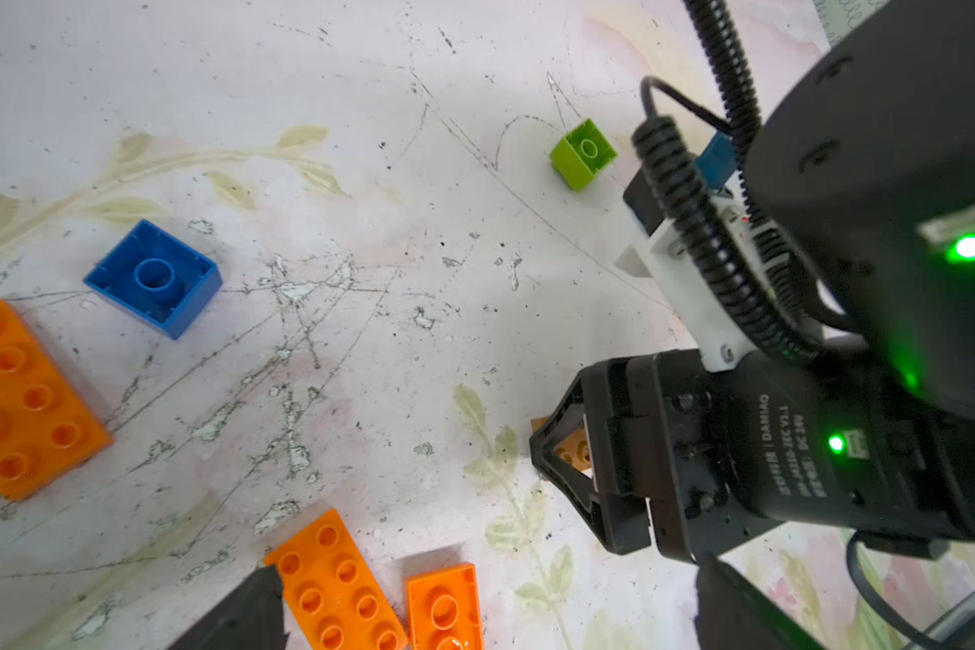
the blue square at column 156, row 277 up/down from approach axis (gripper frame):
up by 31 mm
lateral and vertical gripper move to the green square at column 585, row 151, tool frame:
right by 63 mm, up by 65 mm
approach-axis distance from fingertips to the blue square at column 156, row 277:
109 mm
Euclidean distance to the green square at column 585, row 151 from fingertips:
273 mm
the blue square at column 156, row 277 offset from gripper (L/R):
left by 138 mm
